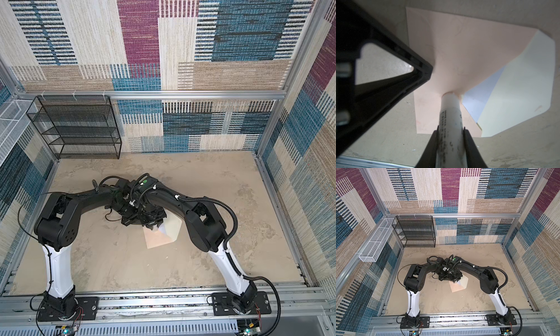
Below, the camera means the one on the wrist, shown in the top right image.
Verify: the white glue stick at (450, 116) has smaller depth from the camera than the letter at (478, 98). yes
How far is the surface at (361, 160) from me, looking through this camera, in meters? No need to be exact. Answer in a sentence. The surface at (361, 160) lies at roughly 0.23 meters from the camera.
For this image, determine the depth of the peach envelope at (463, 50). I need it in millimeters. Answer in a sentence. From where the picture was taken, the peach envelope at (463, 50) is about 89 millimeters away.
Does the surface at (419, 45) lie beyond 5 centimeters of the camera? yes
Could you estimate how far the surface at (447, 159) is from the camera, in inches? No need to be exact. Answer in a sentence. Relative to the camera, the surface at (447, 159) sits at a depth of 3 inches.
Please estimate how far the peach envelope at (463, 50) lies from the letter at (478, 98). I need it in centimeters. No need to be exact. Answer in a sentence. The distance of the peach envelope at (463, 50) from the letter at (478, 98) is about 6 centimeters.
